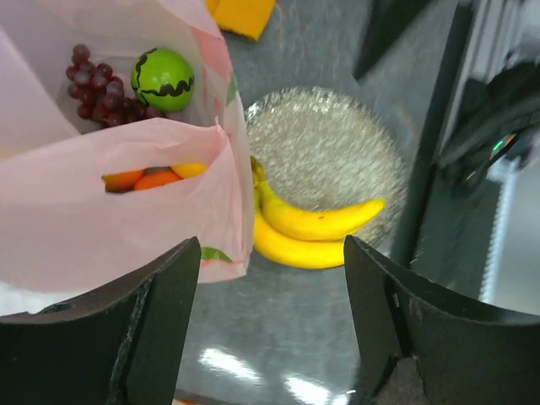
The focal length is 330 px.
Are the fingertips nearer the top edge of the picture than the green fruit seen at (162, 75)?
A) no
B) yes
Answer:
A
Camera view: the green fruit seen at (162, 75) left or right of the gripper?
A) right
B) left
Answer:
B
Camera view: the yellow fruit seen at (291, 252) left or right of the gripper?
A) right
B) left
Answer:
A
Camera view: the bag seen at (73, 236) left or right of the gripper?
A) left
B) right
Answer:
A
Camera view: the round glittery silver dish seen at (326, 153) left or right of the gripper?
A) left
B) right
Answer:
B
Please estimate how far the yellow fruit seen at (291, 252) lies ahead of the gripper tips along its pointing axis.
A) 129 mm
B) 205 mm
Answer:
A
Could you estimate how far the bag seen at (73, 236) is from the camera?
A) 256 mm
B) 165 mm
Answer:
A
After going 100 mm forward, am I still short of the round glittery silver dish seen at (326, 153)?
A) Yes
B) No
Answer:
A
